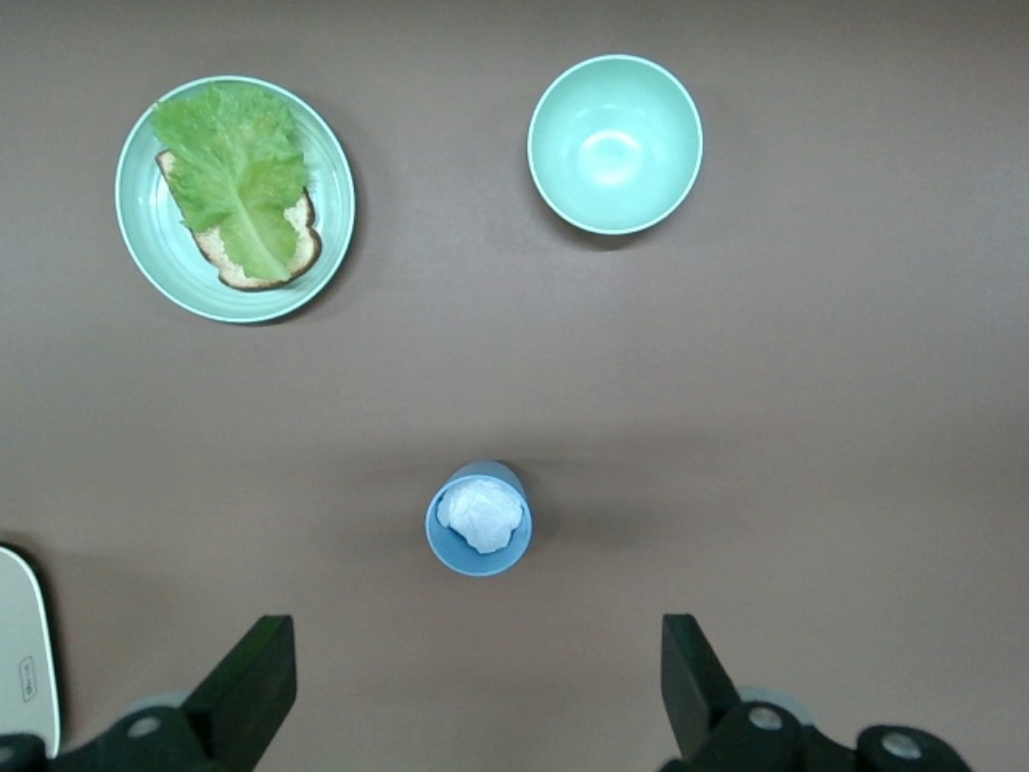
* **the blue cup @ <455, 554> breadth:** 3 inches
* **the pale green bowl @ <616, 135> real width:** 5 inches
